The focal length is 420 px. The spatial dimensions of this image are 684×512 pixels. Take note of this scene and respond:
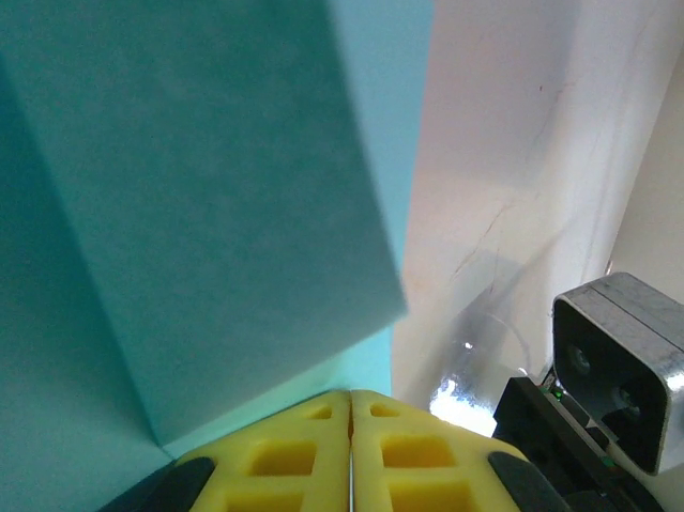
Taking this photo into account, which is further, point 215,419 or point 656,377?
point 656,377

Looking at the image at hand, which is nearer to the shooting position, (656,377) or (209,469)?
(209,469)

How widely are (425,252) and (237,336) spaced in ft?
0.19

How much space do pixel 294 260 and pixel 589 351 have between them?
0.10 meters

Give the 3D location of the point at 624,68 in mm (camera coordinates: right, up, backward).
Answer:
(161, 106, -236)

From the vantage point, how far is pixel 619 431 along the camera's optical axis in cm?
12.2

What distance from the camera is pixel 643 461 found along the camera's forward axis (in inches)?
4.58

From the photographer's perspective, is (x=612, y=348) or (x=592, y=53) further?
(x=592, y=53)

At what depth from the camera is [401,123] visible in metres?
0.08

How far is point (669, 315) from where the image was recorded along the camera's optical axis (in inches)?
4.32

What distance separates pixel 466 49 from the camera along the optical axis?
0.09m

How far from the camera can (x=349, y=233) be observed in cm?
7.6

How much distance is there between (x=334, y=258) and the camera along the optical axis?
0.07 meters

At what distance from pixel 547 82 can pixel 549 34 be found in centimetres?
1.7

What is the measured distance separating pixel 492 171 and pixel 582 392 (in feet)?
0.25

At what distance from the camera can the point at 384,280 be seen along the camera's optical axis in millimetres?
92

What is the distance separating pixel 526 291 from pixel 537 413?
73 millimetres

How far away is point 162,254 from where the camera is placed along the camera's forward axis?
0.05m

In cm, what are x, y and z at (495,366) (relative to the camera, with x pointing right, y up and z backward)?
(7.8, -5.6, -21.5)

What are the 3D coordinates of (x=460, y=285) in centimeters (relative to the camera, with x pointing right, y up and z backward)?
(3.9, -1.0, -13.7)

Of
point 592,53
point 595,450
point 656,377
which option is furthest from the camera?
point 592,53

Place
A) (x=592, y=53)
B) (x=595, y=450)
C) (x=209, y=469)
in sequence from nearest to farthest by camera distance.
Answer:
1. (x=209, y=469)
2. (x=595, y=450)
3. (x=592, y=53)

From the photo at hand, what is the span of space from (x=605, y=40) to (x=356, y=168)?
0.18 m
